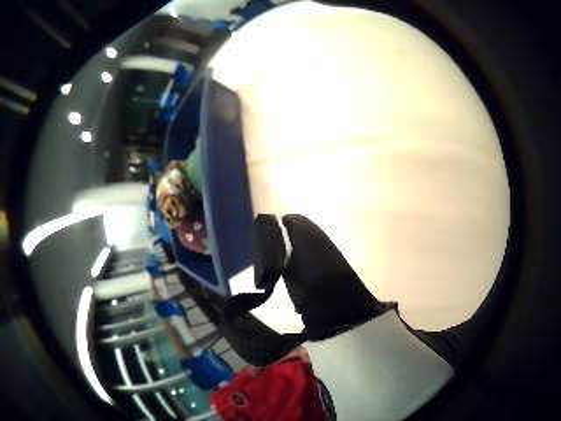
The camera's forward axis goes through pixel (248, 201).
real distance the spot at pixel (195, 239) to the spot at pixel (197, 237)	0.6 centimeters
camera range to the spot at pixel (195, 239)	27.7 centimeters
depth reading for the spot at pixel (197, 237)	27.7 centimeters
